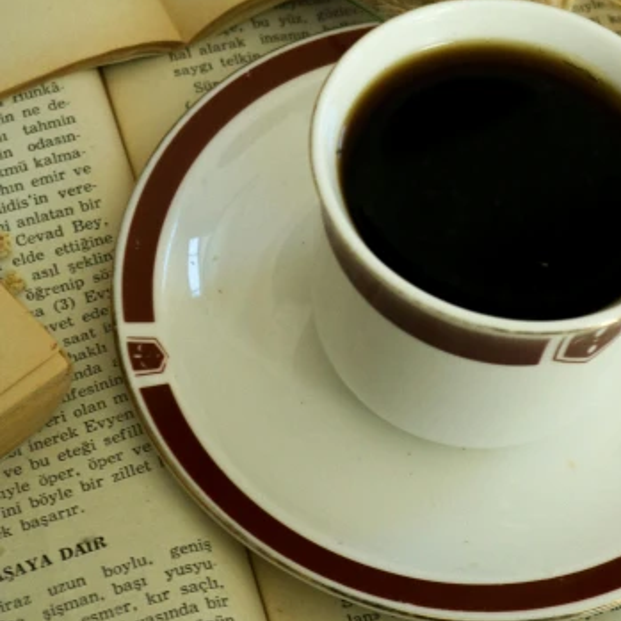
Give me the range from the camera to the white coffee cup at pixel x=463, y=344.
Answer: 37.3cm
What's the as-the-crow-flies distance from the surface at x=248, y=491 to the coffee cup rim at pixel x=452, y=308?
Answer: 7.0cm
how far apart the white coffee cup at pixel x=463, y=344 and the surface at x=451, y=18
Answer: 7.1cm
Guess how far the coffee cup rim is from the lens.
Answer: 36.4cm
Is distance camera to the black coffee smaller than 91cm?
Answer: yes
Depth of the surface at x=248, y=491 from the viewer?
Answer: 40.0cm
